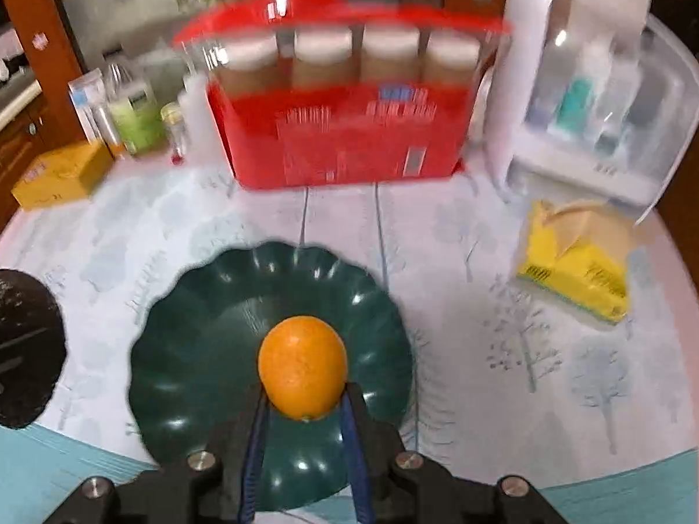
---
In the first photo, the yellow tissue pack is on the right.
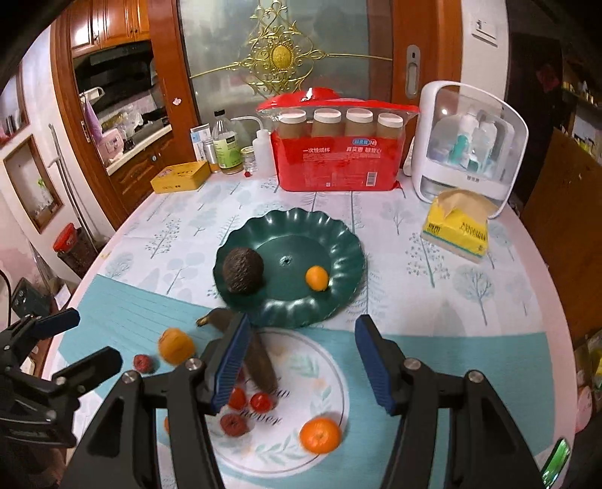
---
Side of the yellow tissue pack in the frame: right.
